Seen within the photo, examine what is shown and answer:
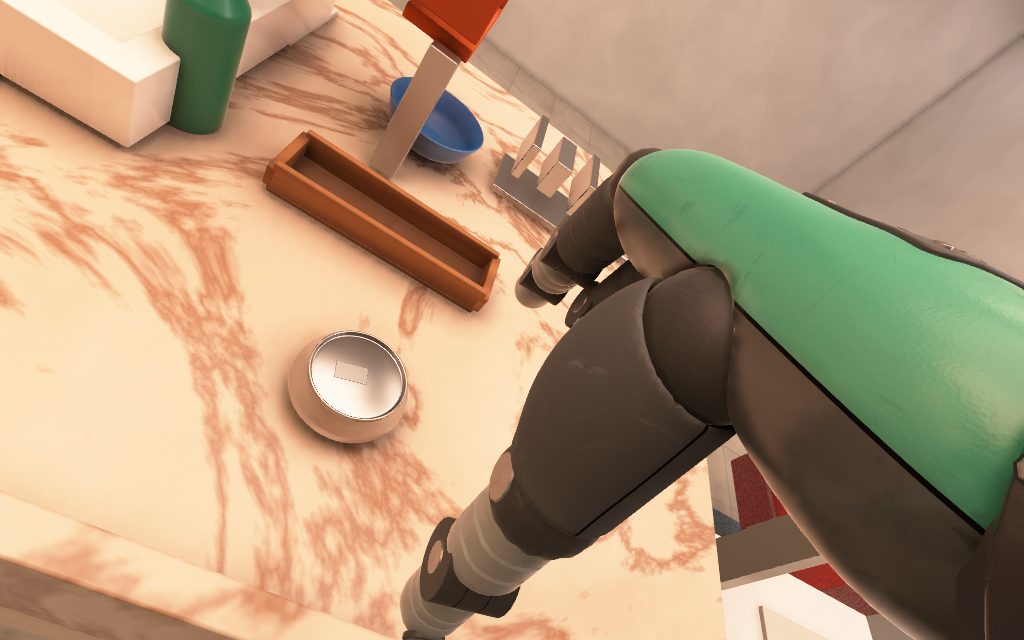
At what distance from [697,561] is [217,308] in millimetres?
493

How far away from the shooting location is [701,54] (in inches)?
125.06

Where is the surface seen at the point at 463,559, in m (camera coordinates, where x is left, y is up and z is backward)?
(0.013, -0.063, -0.140)

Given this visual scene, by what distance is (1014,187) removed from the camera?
8.036 feet

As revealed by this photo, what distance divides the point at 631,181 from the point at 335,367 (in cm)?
29.7

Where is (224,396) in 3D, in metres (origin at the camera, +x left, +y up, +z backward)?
(0.195, -0.052, -0.359)

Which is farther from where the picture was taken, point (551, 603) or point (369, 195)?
point (369, 195)

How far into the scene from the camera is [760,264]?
0.088 meters

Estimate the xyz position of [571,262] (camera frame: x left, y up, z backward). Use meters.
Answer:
(-0.022, 0.021, -0.197)

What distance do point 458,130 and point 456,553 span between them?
62.8 centimetres

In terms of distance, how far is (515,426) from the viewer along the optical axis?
1.610ft

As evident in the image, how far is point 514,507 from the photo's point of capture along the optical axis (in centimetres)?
12.2

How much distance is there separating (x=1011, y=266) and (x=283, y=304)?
2.987m

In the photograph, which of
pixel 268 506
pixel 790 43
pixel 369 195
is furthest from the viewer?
pixel 790 43

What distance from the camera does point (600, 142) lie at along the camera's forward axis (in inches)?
136.61

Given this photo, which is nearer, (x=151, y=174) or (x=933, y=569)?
(x=933, y=569)

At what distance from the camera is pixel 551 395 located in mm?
109

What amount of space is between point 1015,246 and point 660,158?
3071mm

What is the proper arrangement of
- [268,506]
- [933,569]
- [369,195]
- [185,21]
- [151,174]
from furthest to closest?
[369,195]
[151,174]
[185,21]
[268,506]
[933,569]

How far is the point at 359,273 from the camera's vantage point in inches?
19.14

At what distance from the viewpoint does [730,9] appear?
2997mm

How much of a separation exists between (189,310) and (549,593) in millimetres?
343

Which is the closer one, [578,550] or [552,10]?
[578,550]
